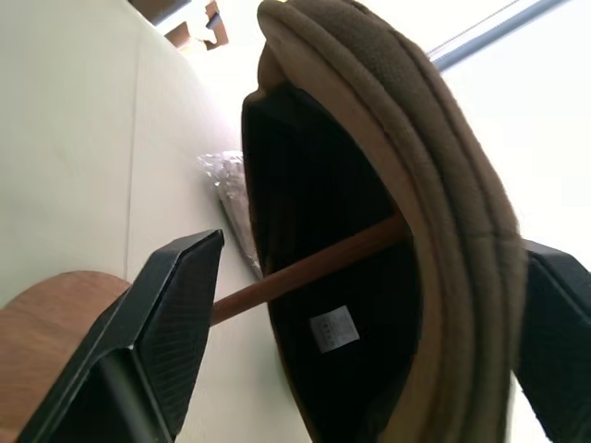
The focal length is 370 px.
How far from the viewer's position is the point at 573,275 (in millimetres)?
66

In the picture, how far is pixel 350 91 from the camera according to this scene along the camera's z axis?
70mm

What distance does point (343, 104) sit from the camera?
0.242 ft

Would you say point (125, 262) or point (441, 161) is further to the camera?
point (125, 262)

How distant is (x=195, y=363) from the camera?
0.078 metres

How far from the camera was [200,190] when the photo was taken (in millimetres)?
482

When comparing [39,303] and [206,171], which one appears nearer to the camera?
[39,303]

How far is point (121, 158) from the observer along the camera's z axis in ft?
1.250

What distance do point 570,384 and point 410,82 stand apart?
6.2 centimetres

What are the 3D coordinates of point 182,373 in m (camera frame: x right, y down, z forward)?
(-0.021, 0.030, 0.071)

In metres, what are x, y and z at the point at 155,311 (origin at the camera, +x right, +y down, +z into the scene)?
(-0.023, 0.016, 0.062)

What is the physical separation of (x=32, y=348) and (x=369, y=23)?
0.824 ft

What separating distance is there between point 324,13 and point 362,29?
10mm

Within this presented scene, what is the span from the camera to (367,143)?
72 millimetres

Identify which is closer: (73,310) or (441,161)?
(441,161)

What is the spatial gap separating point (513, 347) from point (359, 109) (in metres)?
0.052

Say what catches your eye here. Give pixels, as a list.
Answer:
- small white tag [331, 329]

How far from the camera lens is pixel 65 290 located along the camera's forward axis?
247 millimetres
